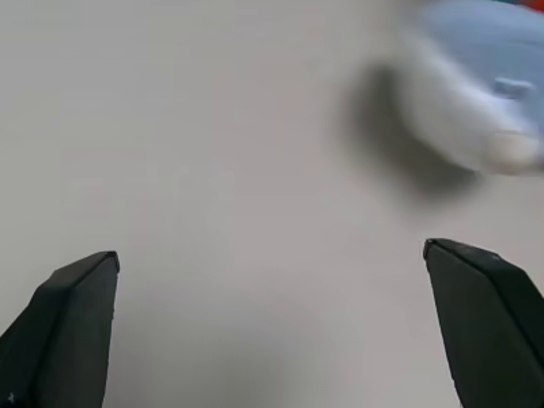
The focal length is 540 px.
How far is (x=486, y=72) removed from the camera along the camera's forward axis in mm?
245

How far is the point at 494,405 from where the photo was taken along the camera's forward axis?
0.094 meters

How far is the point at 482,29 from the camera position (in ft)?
0.825

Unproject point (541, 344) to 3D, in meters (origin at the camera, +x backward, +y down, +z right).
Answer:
(-0.086, 0.023, 0.043)

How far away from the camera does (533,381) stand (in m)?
0.083

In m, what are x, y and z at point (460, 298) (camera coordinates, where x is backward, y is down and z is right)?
(-0.111, 0.020, 0.039)

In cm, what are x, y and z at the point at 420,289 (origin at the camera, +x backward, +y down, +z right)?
(-26.2, 4.2, 7.2)

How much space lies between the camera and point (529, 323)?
3.56 inches

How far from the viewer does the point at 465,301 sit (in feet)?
0.356

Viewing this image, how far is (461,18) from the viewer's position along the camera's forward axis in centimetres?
25.3

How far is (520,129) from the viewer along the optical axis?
23.2 cm

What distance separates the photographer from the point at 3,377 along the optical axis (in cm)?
7.9
